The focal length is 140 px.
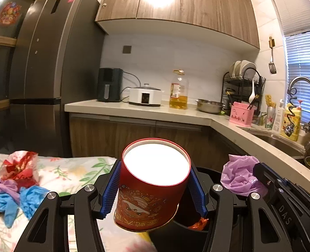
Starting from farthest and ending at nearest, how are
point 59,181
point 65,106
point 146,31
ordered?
point 146,31
point 65,106
point 59,181

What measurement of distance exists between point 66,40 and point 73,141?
72.7 centimetres

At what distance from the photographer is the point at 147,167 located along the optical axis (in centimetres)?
9.0

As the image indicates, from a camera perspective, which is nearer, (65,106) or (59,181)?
(59,181)

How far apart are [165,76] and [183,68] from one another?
7.97 inches

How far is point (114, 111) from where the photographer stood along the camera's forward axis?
2.623ft

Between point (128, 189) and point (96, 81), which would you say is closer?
point (128, 189)

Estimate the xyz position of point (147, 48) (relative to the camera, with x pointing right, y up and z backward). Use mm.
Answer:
(-72, 794, -1225)

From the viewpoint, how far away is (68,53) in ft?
2.24

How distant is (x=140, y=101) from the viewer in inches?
40.02

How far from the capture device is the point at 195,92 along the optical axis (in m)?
1.32

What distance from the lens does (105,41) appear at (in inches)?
46.93

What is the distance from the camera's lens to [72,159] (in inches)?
18.34

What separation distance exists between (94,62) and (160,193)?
1.35 meters

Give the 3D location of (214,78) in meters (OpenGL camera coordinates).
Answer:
(0.633, 0.507, -1.287)

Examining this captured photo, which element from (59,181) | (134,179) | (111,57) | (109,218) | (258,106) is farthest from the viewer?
(111,57)

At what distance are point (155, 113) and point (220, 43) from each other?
1068 mm

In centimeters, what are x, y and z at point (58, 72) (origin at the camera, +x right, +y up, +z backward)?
(-60.7, 34.3, -63.7)

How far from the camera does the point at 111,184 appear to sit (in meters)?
0.08

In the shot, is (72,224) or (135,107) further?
(135,107)

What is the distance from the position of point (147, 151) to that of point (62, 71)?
2.986ft

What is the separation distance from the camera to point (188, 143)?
0.86 m

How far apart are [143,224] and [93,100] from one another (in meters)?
1.23
